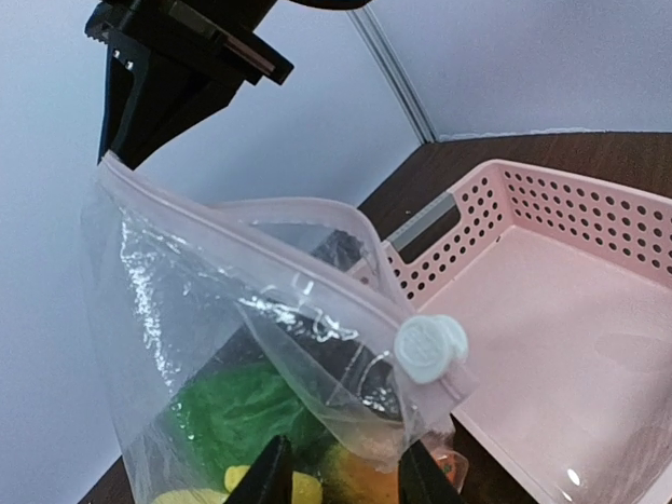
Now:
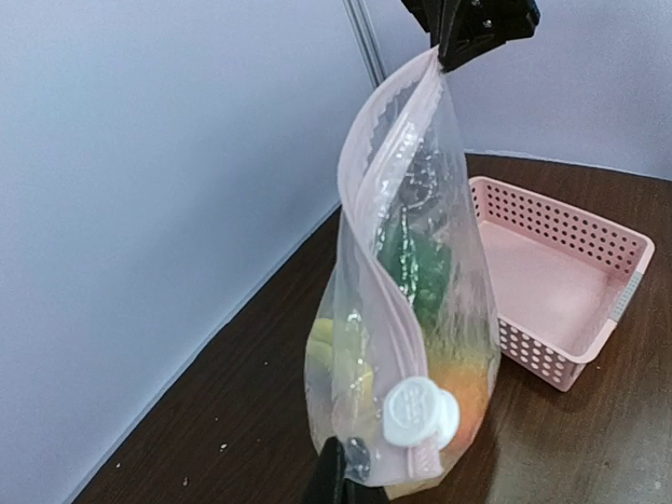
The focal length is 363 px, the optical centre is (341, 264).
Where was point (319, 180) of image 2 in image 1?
[318, 191]
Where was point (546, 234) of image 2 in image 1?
[598, 240]
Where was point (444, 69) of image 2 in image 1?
moved
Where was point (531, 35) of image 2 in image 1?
moved
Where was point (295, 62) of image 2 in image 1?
hidden
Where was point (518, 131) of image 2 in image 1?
[563, 97]
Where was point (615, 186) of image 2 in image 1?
out of view
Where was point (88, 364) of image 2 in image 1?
[60, 401]
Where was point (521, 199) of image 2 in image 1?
[553, 186]
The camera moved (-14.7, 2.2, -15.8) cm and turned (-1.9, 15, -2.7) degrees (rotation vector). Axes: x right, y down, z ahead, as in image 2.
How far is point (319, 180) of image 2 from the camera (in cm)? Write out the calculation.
In image 1: (318, 191)
Lens distortion: small
With the camera's turn undone = (318, 191) rotated by (1.9, -15, 2.7) degrees = (222, 171)
Disparity in x = 222 - 319 = -97 px
Pixels from centre = 222 - 341 = -119 px
Depth = (focal length * move right - pixels from centre * move ahead) / disparity = (363 * (-14.7) - (-119) * (-15.8)) / (-97) = (-5336.1 - 1880.2) / (-97) = -7216.3 / (-97) = 74.4 cm
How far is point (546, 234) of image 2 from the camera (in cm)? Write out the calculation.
In image 1: (598, 240)
Lens distortion: too large to triangulate
Estimated depth ~ 47.4 cm
